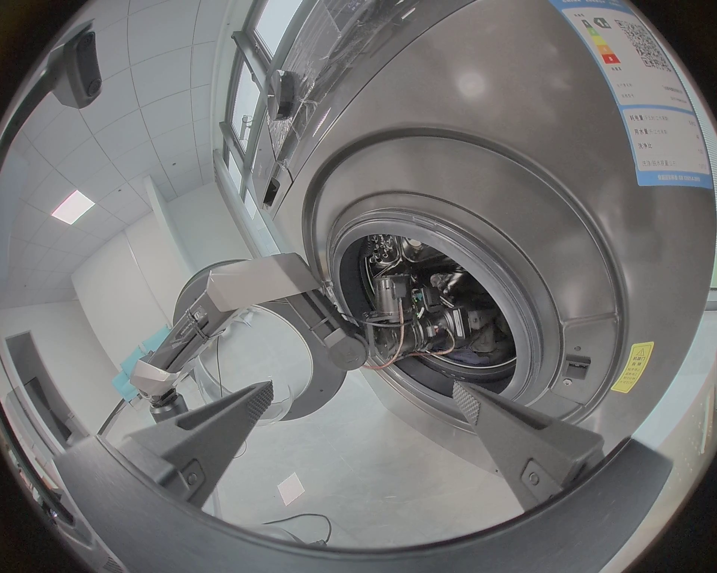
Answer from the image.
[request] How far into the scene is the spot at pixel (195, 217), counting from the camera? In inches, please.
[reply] 112.9
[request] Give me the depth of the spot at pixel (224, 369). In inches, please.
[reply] 15.5
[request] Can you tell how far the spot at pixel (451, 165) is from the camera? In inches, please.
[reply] 4.1
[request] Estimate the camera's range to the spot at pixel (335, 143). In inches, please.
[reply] 6.0
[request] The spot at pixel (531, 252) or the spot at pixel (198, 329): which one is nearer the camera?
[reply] spot at pixel (531, 252)
